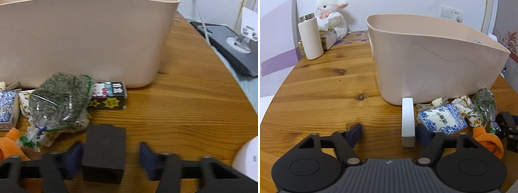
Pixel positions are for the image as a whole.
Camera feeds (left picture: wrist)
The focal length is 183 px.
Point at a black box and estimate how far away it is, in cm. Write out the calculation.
Location: (104, 155)
Edge pixels: (83, 151), (126, 156)
Span in the image = √((126 − 83)² + (156 − 151)²) = 43 px
Real span ≈ 3.2 cm
Distance from the camera = focal length × real span / span in the image = 183 × 3.2 / 43 = 13.6 cm
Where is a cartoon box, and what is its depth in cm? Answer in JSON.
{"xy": [108, 95], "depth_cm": 18.9}
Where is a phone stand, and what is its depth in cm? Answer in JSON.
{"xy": [246, 32], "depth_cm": 41.8}
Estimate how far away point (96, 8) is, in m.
0.141
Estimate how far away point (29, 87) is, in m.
0.210
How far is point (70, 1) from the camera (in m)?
0.134
